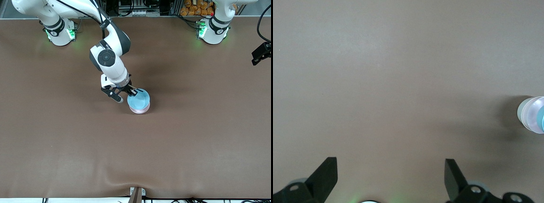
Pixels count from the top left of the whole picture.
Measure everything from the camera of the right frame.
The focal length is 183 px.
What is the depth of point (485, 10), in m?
0.584
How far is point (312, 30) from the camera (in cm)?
61.5
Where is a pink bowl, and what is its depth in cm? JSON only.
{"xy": [537, 116], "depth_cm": 53.1}
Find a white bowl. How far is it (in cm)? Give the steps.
Pixel: (525, 111)
Endpoints: (522, 123), (531, 97)
Apparent size = sqrt((531 - 522)^2 + (123 - 97)^2) = 28 px
Actual size: about 9.3 cm
Distance from the camera = focal length * actual size / apparent size = 183 * 9.3 / 28 = 60.8 cm
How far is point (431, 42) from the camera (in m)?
0.606
